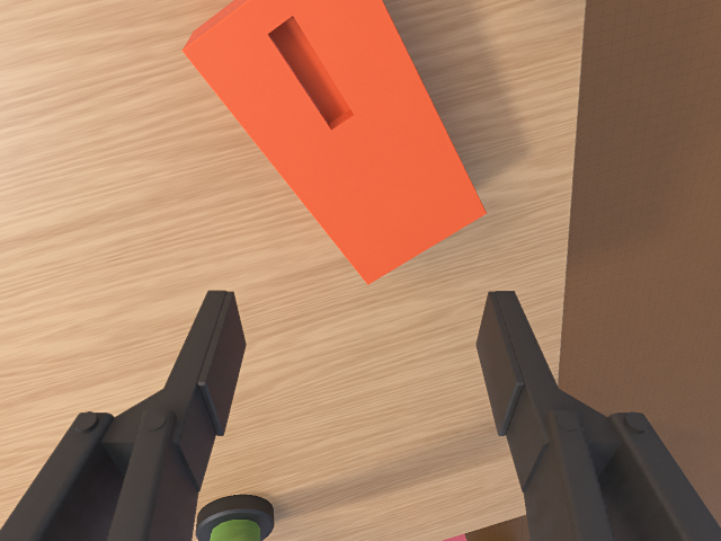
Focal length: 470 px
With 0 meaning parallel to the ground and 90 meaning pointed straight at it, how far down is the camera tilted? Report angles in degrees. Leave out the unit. 53
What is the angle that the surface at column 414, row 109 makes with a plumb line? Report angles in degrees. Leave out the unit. 90
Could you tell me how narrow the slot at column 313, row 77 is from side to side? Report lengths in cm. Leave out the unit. 1.5
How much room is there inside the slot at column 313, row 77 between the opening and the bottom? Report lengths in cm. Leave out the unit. 1.1
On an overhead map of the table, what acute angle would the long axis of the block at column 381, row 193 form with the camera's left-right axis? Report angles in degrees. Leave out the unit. 59
